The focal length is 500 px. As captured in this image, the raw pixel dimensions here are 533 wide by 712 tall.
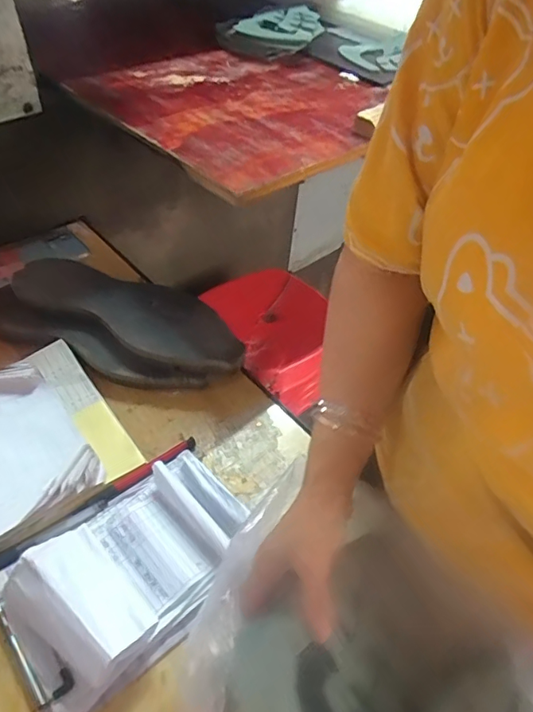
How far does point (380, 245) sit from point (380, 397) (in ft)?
0.409

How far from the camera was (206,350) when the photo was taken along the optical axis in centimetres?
56.3

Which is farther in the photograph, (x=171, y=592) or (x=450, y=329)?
(x=171, y=592)

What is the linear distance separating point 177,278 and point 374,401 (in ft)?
2.724

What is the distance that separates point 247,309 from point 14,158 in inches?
19.29

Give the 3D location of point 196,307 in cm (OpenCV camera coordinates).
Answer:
(-8.9, -6.2, 63.1)

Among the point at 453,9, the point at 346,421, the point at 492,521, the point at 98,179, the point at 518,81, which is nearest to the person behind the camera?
the point at 518,81

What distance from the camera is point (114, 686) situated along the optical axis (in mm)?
382

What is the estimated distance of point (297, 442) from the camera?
547mm

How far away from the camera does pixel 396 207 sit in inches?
12.41

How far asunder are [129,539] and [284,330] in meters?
0.625

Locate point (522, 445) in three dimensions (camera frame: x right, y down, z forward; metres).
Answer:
(0.121, 0.042, 0.236)

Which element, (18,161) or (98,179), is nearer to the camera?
(18,161)

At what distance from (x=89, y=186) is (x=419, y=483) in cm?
72.1

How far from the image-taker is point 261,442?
55.3 cm

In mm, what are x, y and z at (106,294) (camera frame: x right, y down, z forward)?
(-205, -79, 636)

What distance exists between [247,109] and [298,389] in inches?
20.42

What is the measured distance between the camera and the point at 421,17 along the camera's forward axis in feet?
0.883

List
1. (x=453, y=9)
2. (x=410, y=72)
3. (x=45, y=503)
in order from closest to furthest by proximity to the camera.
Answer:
(x=453, y=9)
(x=410, y=72)
(x=45, y=503)

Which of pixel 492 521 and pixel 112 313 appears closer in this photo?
pixel 492 521

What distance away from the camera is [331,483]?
387 mm

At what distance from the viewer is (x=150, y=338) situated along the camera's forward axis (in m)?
0.587

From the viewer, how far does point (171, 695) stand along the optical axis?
37.9 centimetres
